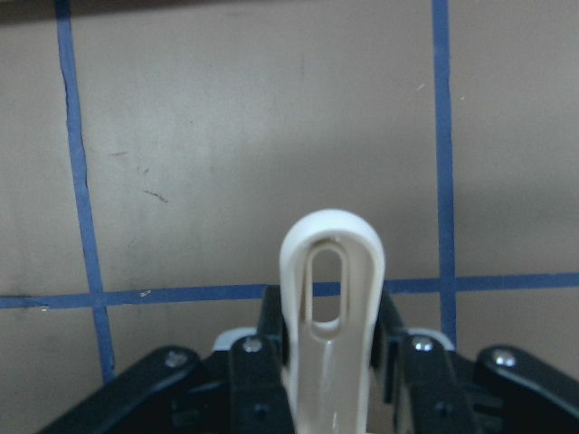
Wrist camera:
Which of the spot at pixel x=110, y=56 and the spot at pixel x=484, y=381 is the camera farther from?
The spot at pixel x=110, y=56
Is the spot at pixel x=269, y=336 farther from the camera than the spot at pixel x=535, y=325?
No
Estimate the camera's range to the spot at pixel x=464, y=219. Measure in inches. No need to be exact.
11 inches
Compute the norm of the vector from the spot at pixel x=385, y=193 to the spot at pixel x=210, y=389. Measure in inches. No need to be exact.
8 inches
